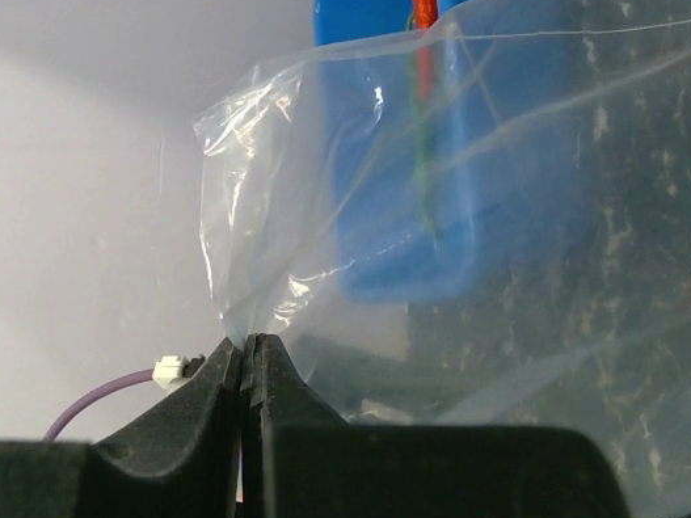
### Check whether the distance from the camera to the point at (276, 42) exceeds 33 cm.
Yep.

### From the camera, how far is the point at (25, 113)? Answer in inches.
~27.6 in.

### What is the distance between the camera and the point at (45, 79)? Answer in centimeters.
~71.0 cm.

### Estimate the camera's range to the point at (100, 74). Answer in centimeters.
~73.4 cm.

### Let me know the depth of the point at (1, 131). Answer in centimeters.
~69.0 cm.

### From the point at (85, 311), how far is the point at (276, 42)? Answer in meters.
~0.460 m.

